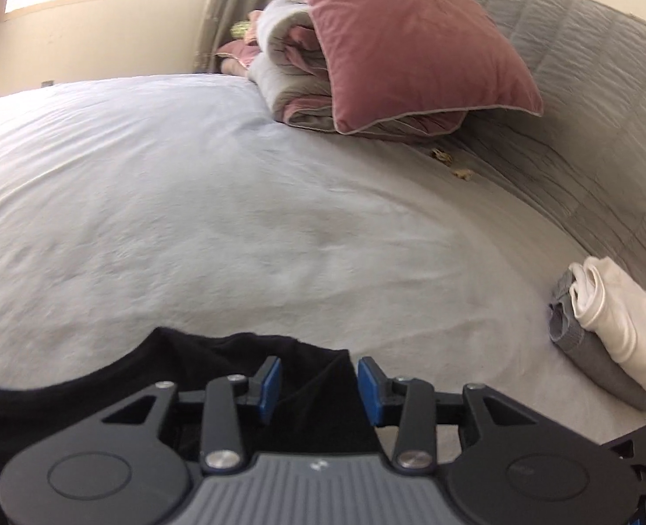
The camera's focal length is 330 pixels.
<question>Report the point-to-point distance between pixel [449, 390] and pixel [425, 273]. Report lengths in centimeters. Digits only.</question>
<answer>13.3</answer>
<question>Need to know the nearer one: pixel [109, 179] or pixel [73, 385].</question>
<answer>pixel [73, 385]</answer>
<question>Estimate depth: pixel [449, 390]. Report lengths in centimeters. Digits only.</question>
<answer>21.2</answer>
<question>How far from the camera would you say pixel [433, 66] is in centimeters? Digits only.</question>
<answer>44.4</answer>
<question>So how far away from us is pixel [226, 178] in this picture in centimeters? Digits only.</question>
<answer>36.9</answer>
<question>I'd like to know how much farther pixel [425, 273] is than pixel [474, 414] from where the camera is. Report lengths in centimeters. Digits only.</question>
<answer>24.4</answer>
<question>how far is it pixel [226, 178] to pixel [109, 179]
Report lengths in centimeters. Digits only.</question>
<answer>14.5</answer>
